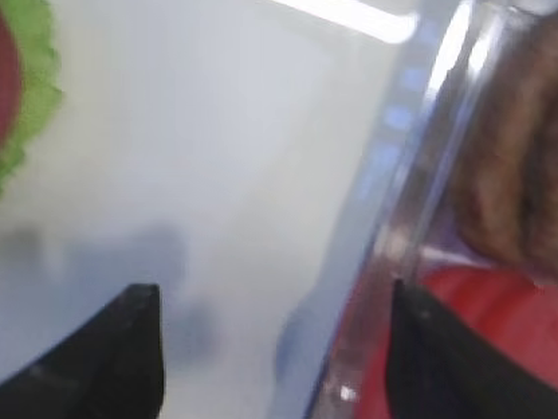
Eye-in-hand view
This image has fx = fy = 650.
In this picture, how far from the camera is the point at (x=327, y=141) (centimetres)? Approx. 24.3 cm.
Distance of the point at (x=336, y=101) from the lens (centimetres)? Approx. 24.1 cm.
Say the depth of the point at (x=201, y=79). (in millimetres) Approx. 236 mm.
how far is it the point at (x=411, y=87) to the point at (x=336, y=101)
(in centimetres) Approx. 2.8 cm.
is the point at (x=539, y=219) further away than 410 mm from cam No.
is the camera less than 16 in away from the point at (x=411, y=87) Yes.
